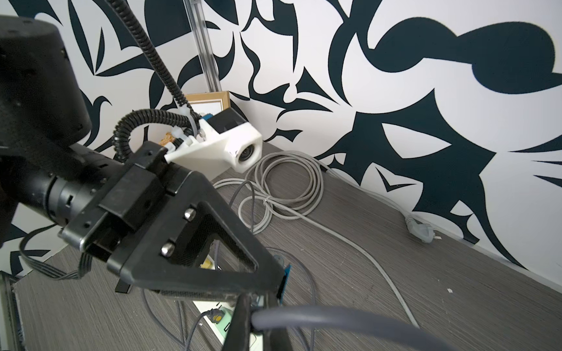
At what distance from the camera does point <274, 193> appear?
approximately 23 in
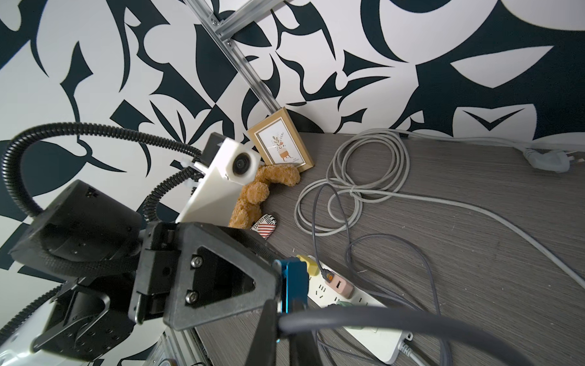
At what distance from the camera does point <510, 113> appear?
approximately 16 in
